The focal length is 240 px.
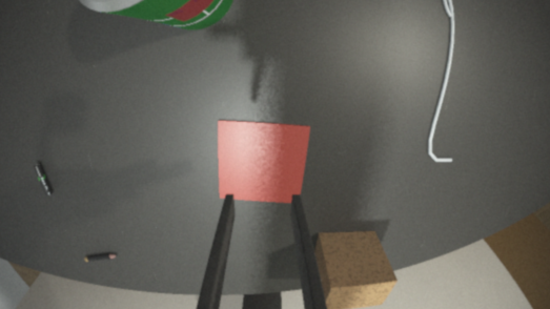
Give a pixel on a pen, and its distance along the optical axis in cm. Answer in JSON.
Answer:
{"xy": [100, 256], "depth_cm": 28.5}

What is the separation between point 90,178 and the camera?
236 millimetres

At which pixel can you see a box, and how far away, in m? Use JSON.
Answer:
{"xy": [353, 269], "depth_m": 0.214}

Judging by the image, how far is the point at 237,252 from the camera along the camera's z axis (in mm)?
281

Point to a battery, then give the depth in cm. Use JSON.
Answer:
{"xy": [43, 179], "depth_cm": 22.5}

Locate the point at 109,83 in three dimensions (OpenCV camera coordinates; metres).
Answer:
(-0.166, -0.075, 0.193)

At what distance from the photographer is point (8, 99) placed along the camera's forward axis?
18.2 cm

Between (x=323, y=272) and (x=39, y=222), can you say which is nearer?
(x=323, y=272)

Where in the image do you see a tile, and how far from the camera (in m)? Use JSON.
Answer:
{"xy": [261, 160], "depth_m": 0.227}

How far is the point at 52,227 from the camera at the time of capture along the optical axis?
27.7cm

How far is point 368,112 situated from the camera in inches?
8.35

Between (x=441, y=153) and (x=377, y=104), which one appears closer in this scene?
(x=377, y=104)

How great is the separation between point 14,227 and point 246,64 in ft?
2.097

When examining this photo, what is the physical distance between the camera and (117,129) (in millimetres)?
213

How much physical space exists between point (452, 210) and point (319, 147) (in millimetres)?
230

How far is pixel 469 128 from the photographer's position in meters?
0.217

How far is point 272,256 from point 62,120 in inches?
12.59

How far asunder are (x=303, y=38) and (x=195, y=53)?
95mm

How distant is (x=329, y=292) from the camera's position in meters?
0.197

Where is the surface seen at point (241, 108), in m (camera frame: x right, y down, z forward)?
(-0.030, -0.041, 0.209)

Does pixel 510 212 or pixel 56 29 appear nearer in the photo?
pixel 56 29
